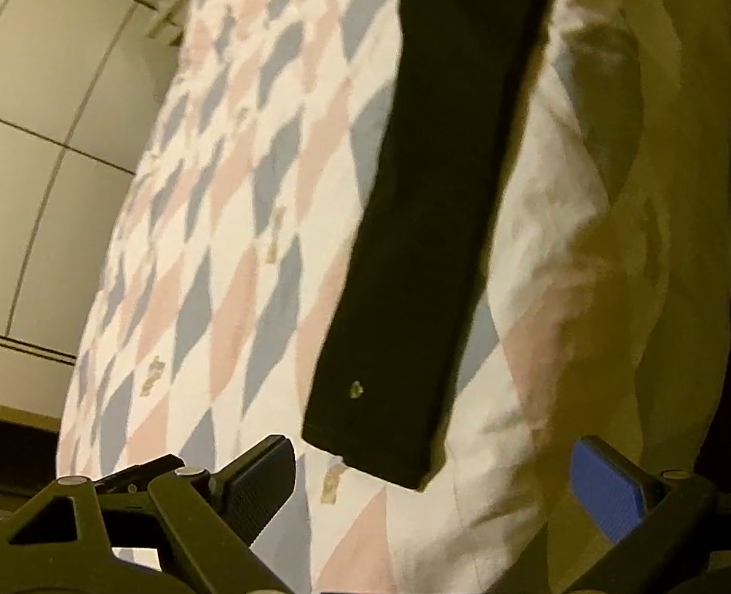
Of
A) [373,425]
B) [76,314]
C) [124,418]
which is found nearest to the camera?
[373,425]

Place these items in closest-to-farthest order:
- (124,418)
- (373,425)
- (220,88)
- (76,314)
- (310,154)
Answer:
(373,425) < (310,154) < (124,418) < (220,88) < (76,314)

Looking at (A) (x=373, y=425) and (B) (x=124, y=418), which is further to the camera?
(B) (x=124, y=418)

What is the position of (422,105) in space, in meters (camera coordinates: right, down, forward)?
(0.055, -0.197, 0.532)

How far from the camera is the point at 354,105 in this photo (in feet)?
2.18

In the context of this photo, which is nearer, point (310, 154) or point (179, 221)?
point (310, 154)

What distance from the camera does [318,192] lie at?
2.171 ft

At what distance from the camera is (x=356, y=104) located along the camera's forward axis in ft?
2.17

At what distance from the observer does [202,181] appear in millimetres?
1021

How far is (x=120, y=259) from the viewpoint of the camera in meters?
1.34

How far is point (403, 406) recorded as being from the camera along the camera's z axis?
431 mm

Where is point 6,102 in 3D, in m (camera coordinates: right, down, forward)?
(-1.611, -0.864, 1.914)

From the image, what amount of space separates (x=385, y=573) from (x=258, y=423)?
0.864 ft

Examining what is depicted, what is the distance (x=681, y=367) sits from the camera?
471 millimetres

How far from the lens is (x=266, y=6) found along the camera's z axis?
1101 mm

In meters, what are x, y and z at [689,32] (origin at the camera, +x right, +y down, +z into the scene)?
(0.396, -0.346, 0.542)

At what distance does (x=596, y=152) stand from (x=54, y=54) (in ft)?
8.21

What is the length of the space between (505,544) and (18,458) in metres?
3.75

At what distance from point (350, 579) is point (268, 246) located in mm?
451

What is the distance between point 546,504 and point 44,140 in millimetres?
2442

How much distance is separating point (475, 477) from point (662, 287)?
250 millimetres

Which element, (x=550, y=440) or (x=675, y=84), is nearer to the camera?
(x=550, y=440)

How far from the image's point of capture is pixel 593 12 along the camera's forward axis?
44.4cm
